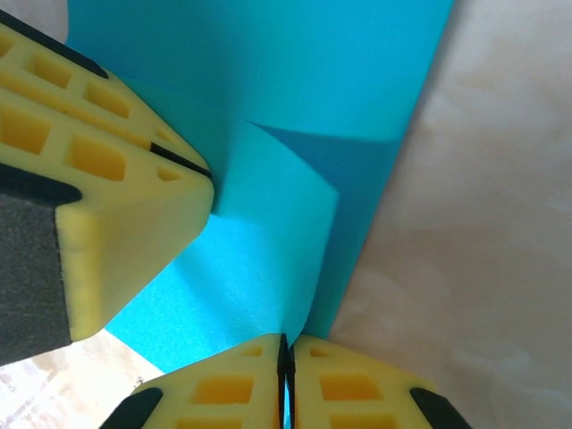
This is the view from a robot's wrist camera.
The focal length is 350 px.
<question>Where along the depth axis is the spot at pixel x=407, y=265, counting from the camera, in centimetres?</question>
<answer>7.5 cm.</answer>
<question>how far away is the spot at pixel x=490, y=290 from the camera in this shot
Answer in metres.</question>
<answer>0.068 m.</answer>
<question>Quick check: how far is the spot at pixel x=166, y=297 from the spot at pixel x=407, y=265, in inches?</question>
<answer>3.0 in.</answer>
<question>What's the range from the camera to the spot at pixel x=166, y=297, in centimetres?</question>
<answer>11.4 cm.</answer>
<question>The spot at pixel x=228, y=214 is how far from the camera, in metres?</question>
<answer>0.092 m.</answer>
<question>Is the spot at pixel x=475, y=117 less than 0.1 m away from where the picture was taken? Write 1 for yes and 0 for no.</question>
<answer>1</answer>
